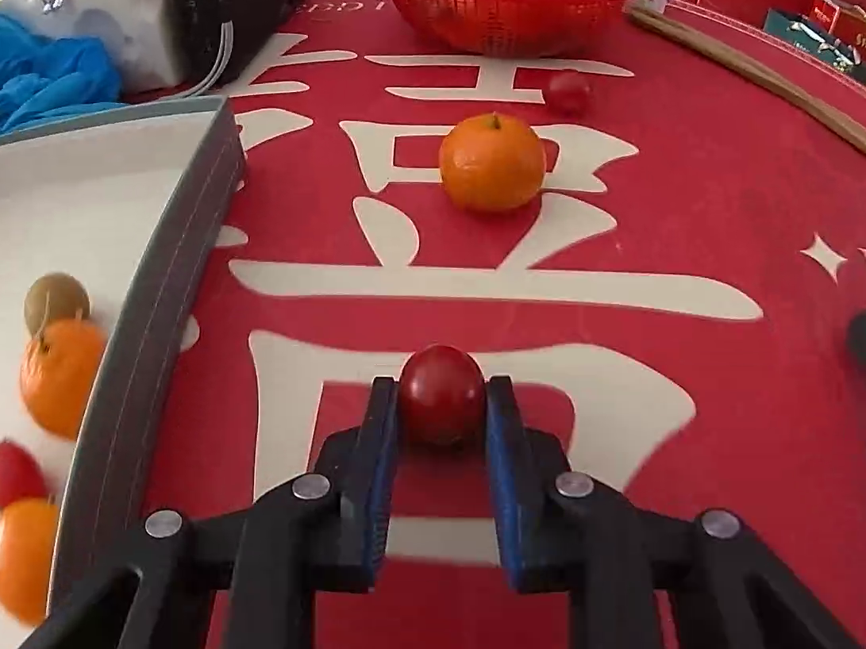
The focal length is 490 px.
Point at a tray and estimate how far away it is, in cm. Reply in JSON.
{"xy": [117, 197], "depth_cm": 18.3}
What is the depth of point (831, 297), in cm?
14.7
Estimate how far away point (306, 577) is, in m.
0.06
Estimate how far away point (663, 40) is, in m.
0.28
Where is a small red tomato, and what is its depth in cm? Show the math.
Location: (440, 383)
Edges: (441, 344), (441, 446)
Size in the image = 446 - 344 = 102 px
Actual size ≈ 2.5 cm
Distance from the camera = focal length · actual size / size in the image = 490 · 2.5 / 102 = 12.0 cm
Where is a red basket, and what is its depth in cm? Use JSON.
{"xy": [475, 18], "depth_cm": 22.2}
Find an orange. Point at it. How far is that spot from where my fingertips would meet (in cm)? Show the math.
Where the fingertips would meet: at (438, 399), depth ≈ 13.1 cm
Orange: at (492, 161), depth ≈ 15.3 cm
Forward = object depth - fingertip depth = 15.3 - 13.1 = 2.2 cm
Right of the fingertips ≈ 1.7 cm
Down from the fingertips ≈ -7.0 cm
Straight-line distance = √(forward² + right² + down²) = √(2.2² + 1.7² + (-7.0)²) = 7.5 cm
